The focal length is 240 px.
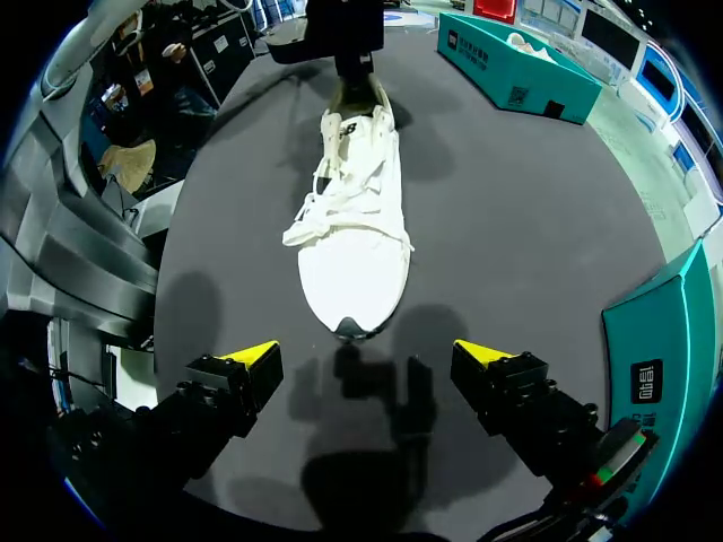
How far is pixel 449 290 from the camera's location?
23.1 centimetres

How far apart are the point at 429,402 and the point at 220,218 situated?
344 mm

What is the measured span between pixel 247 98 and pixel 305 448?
2.229 feet

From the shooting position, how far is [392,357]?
21.1 centimetres

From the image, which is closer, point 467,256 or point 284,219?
point 467,256

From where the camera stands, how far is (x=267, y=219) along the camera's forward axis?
283 mm

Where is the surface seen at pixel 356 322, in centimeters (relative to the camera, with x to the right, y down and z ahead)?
(-0.8, 5.0, 18.4)

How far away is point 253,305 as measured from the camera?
0.789 ft

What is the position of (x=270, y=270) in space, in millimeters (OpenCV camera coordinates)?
(-108, 12, 255)

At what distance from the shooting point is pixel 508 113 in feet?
1.128

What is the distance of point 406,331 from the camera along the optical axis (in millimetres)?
219

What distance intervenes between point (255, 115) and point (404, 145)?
0.324 metres

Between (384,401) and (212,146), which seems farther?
(212,146)

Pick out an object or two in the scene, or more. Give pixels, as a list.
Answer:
- shoebox [667,351]
- shoe [351,226]

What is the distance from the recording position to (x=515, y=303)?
0.217 m

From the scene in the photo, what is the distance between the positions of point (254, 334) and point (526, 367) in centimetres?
24.4

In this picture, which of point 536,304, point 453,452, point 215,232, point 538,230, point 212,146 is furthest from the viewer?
point 212,146

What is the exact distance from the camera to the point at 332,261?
0.655 ft
